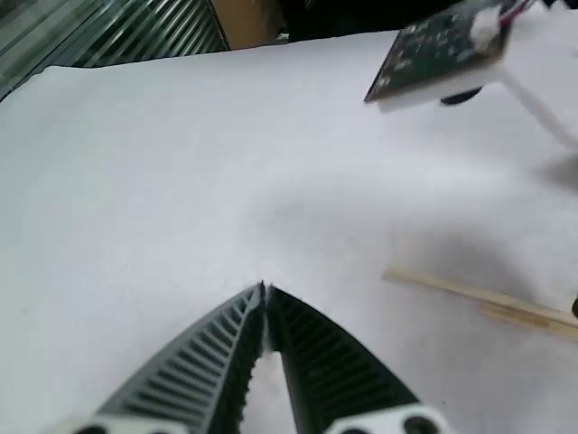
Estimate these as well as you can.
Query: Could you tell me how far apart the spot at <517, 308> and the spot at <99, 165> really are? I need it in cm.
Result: 33.7 cm
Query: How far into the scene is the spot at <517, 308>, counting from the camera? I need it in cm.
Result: 20.3 cm
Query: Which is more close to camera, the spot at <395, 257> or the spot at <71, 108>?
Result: the spot at <395, 257>
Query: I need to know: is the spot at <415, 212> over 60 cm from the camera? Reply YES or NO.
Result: NO
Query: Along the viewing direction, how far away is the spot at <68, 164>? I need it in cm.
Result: 37.7 cm
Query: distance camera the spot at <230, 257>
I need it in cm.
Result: 26.3 cm
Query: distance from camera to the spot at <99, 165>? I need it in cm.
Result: 36.4 cm
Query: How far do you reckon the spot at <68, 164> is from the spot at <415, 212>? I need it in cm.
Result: 31.2 cm
